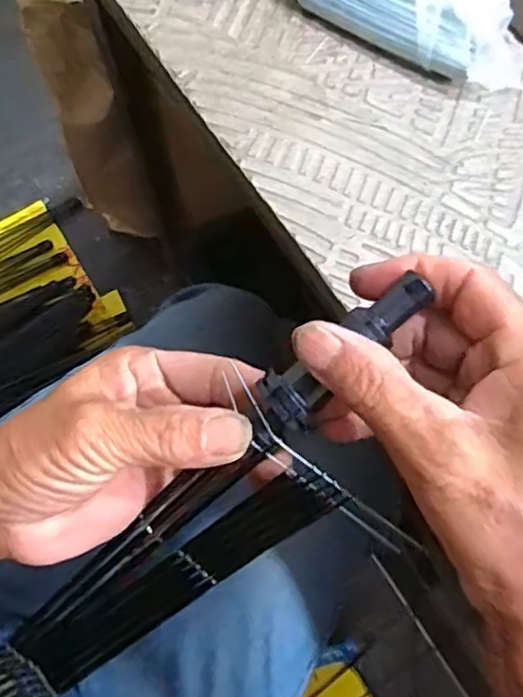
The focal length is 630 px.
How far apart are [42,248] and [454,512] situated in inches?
40.91

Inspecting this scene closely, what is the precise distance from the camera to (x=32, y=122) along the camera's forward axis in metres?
1.097

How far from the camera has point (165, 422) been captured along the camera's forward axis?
0.220m

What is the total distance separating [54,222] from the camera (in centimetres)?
109.9

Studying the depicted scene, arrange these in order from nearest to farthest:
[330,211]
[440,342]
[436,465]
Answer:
[436,465]
[440,342]
[330,211]

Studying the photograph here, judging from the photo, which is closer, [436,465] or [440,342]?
[436,465]

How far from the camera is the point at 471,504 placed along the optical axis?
17.9cm

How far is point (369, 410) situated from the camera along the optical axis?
7.64 inches

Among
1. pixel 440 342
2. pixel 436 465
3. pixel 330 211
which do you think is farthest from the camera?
pixel 330 211

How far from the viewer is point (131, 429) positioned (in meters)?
0.219

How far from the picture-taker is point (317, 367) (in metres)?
0.205

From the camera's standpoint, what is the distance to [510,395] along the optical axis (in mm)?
187

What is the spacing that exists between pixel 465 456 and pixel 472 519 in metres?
0.017

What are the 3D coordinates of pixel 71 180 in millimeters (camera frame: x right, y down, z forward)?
(-351, -314, 1107)

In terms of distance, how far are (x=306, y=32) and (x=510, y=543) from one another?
274mm

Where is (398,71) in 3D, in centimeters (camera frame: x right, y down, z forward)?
(7.3, -14.9, 32.5)

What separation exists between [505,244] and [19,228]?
38.90 inches

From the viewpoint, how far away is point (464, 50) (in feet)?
1.012

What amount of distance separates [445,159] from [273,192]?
0.090 m

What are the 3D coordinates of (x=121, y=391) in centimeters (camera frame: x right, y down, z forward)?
(-5.5, 1.5, 24.2)

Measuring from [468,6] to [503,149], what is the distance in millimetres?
74

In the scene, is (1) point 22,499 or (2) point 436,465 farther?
(1) point 22,499
